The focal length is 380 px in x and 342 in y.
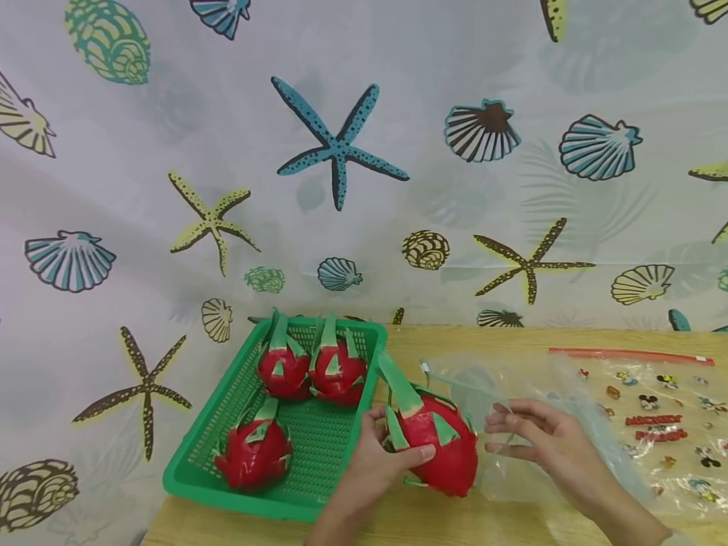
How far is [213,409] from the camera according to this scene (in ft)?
2.058

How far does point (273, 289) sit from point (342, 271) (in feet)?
0.655

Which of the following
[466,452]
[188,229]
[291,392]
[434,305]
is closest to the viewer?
[466,452]

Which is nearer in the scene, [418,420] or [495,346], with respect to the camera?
[418,420]

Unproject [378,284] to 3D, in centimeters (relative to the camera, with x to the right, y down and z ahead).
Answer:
(2.9, 2.5, 74.8)

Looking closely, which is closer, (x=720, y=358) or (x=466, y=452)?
(x=466, y=452)

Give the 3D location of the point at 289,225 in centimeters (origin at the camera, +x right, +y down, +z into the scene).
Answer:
(-12.9, -9.1, 67.4)

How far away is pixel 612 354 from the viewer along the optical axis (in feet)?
2.164

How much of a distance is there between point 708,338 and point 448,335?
46.9 centimetres

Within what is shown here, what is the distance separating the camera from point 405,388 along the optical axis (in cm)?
45.8

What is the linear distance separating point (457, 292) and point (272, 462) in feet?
1.437

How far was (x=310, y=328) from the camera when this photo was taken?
29.18 inches

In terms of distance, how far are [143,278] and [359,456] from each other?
408 mm

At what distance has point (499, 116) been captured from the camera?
0.469 metres

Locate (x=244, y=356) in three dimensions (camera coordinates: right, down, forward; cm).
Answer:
(-20.8, 16.2, 68.0)

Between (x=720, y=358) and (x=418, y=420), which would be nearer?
(x=418, y=420)

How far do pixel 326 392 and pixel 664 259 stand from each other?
0.592m

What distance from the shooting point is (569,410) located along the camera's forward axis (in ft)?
1.942

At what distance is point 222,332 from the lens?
769 mm

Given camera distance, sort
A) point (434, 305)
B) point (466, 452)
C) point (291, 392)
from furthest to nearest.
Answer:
point (434, 305)
point (291, 392)
point (466, 452)

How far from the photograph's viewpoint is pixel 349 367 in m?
0.645

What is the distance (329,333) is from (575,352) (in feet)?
1.466

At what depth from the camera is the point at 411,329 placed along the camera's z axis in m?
0.803
